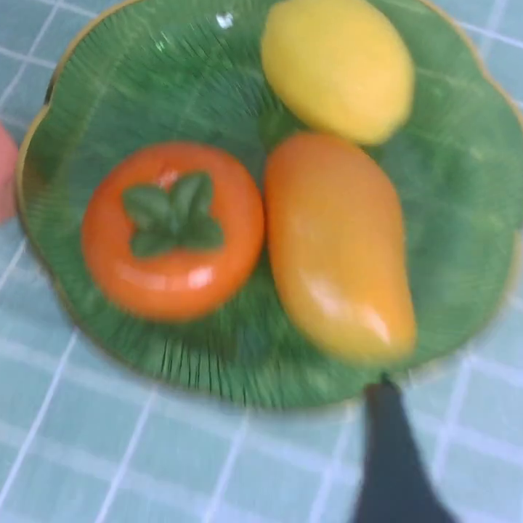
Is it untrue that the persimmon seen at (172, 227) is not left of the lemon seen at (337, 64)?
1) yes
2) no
1) yes
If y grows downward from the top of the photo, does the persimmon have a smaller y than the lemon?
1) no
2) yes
1) no
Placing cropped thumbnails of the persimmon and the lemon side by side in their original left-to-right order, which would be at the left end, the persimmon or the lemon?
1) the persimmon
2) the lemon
1) the persimmon
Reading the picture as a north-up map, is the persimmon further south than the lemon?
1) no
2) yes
2) yes
